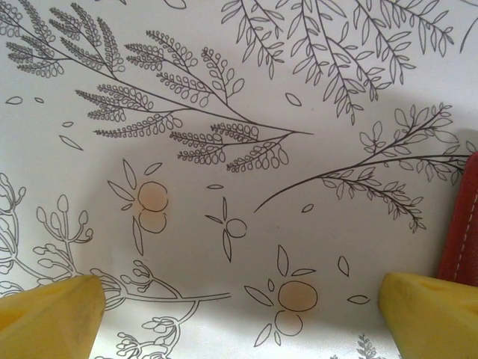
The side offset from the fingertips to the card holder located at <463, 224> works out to 6.3 cm to the right.
